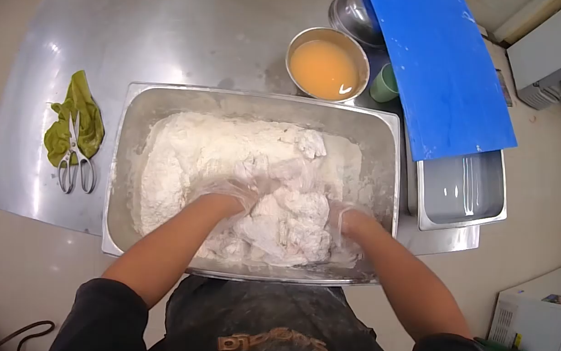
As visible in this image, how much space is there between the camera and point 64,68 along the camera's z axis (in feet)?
1.845

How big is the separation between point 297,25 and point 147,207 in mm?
592

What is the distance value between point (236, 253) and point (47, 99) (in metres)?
0.641

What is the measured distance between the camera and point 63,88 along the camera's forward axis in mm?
559

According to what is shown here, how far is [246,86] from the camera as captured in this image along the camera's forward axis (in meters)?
0.625

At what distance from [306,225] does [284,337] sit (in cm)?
26.4

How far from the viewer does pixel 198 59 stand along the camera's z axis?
2.080ft

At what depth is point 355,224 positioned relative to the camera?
0.471 metres

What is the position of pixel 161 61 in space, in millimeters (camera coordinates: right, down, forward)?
(-301, -288, 626)

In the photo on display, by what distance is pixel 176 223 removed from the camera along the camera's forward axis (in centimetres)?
36.1

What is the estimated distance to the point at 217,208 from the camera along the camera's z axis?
419 mm

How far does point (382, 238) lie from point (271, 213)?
0.660 feet

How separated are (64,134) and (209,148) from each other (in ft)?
1.210

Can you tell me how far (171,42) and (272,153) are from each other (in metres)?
0.407

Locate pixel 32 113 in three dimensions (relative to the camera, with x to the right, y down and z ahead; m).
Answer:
(-0.667, -0.155, 0.524)

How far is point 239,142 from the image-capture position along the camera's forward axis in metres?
0.598

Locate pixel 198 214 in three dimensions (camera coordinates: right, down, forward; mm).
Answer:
(-117, 56, 388)

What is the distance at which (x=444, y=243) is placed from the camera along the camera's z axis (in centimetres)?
116.2
